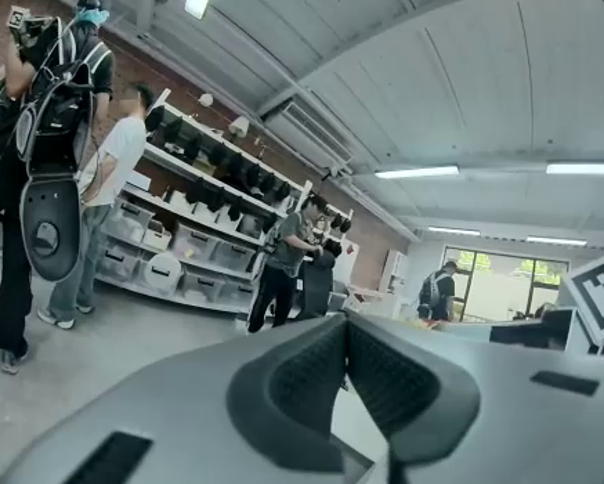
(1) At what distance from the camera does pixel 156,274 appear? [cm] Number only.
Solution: 182
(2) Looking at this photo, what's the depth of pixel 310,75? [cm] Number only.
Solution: 169
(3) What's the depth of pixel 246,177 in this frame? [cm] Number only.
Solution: 227
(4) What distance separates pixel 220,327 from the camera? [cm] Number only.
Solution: 220
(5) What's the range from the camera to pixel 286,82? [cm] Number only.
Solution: 210
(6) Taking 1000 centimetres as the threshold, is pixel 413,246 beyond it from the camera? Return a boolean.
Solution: False
